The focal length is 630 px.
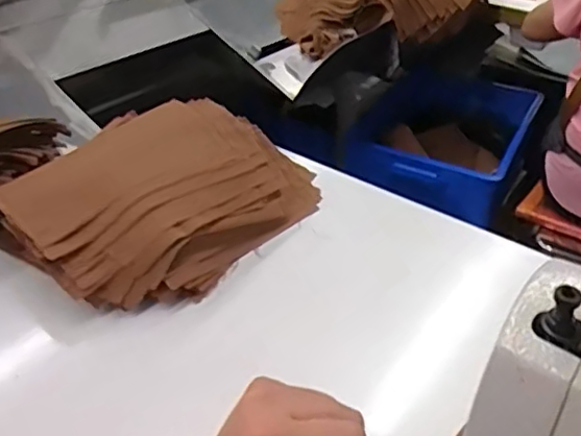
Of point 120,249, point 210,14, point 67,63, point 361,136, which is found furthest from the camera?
point 361,136

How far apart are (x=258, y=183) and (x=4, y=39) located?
0.548m

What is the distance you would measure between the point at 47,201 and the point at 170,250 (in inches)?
4.71

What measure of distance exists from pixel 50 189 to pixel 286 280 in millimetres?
230

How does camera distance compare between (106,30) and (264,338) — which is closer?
(264,338)

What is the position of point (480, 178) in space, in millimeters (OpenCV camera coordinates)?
(385, -80, 1247)

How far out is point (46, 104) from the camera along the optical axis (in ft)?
2.873

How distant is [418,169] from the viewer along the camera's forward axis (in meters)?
1.293

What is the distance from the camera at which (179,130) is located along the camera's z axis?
63.8 centimetres

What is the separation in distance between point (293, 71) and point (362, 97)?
389 mm

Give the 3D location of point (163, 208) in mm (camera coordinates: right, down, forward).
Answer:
(-112, -10, 563)

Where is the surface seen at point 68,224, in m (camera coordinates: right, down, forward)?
(-0.191, 0.005, 0.553)

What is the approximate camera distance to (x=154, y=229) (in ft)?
1.807

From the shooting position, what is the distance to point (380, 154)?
4.271 ft

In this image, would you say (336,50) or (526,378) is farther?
(336,50)

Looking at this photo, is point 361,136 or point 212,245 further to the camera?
point 361,136

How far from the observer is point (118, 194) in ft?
1.829

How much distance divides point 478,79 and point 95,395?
1701 millimetres

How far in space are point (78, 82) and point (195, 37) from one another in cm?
22.8

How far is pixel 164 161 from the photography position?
608 mm

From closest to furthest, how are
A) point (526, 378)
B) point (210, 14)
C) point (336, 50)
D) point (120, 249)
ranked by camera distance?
1. point (526, 378)
2. point (120, 249)
3. point (336, 50)
4. point (210, 14)

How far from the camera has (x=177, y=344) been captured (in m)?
0.549

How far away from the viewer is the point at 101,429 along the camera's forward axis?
0.555m
